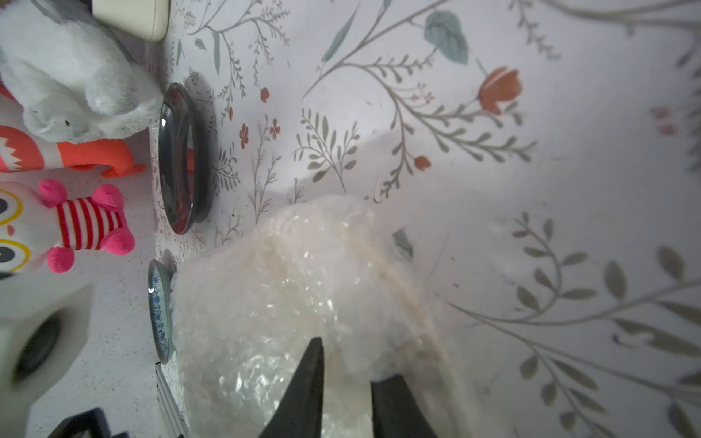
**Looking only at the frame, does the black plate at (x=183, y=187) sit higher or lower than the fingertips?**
higher

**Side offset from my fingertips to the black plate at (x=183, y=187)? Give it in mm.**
left by 185

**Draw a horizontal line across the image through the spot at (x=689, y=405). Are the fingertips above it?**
yes

